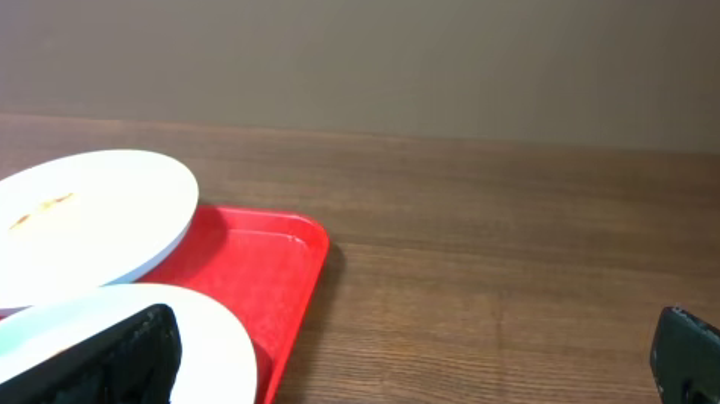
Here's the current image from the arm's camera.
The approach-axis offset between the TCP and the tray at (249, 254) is 25 cm.
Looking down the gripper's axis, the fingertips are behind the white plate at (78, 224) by 27 cm.
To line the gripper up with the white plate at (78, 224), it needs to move 28 cm to the left.
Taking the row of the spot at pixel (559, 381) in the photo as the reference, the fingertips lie above it.
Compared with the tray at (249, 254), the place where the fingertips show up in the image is lower.
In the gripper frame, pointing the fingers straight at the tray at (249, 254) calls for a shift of 13 cm to the left and 17 cm down.
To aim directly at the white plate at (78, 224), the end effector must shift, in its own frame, down.
